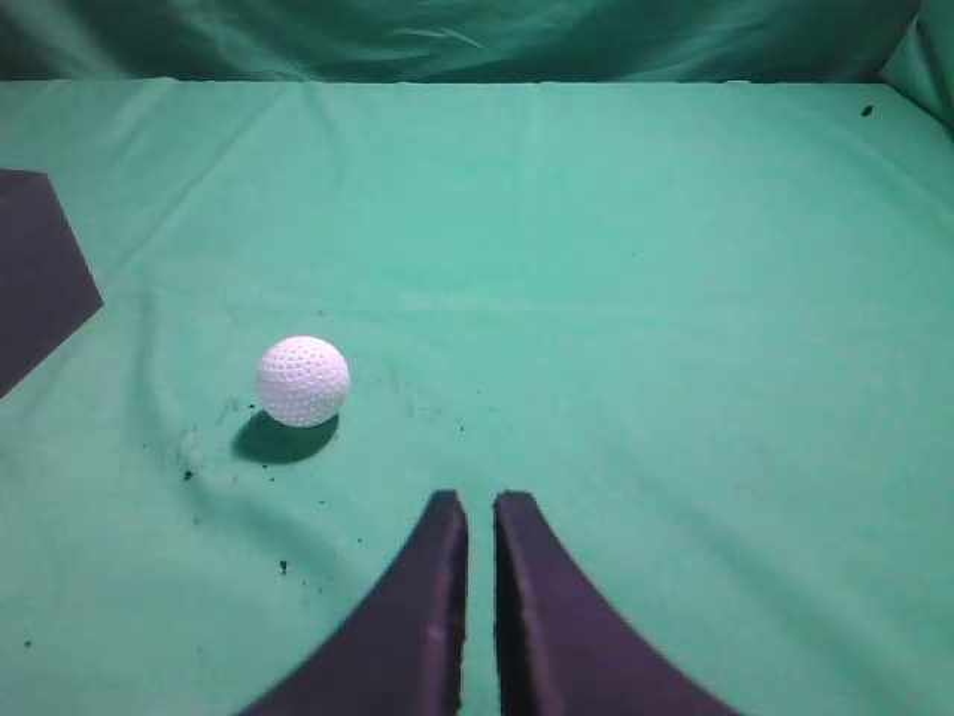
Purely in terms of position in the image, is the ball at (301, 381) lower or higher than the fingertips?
higher
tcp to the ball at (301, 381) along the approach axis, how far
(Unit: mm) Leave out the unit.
171
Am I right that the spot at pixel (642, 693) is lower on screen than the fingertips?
yep
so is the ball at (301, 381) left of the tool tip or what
yep
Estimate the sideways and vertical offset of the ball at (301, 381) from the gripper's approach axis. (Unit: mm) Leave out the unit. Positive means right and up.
[-68, -72]
